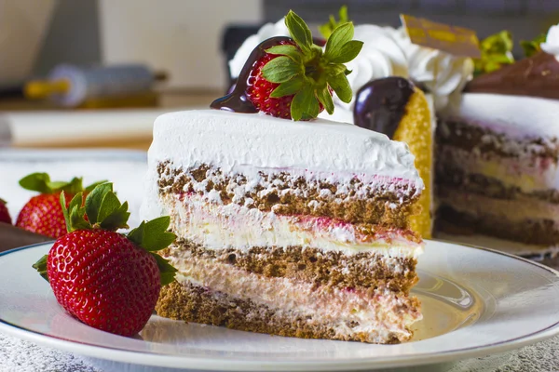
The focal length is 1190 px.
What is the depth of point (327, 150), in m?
0.399
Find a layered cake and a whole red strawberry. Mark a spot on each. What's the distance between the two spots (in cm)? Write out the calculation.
Layered cake: at (289, 204), depth ≈ 40.8 cm
Whole red strawberry: at (108, 263), depth ≈ 37.0 cm
Gap across the image ≈ 5.9 cm
Depth gap = 40.8 − 37.0 = 3.8 cm
Straight-line distance = √(gap across the image² + depth gap²) = √(5.9² + 3.8²) = 7.0 cm
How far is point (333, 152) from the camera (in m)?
0.398
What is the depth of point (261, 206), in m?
0.410
